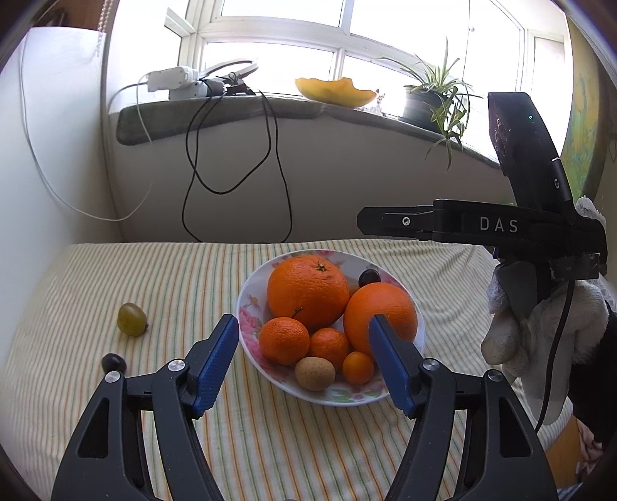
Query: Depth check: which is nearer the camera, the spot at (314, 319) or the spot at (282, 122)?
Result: It's the spot at (314, 319).
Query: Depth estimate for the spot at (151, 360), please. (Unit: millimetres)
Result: Maybe 170 millimeters.
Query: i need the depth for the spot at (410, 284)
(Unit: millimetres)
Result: Roughly 301 millimeters from the viewpoint.
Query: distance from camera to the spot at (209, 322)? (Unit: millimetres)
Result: 217 millimeters from the camera.
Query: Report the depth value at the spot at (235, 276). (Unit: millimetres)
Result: About 272 millimeters from the camera.
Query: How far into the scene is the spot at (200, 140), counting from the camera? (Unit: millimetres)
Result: It's about 377 millimeters away.
